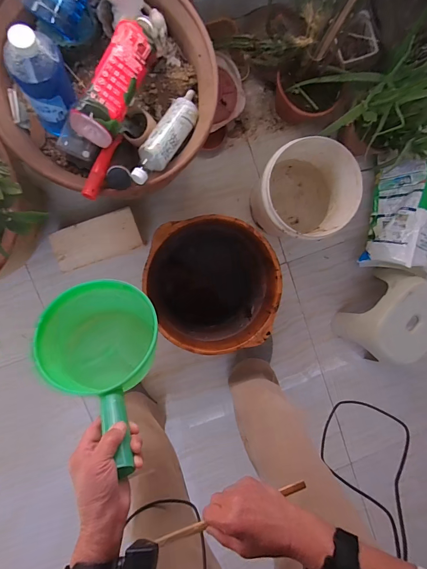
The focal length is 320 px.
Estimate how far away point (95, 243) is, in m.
0.90
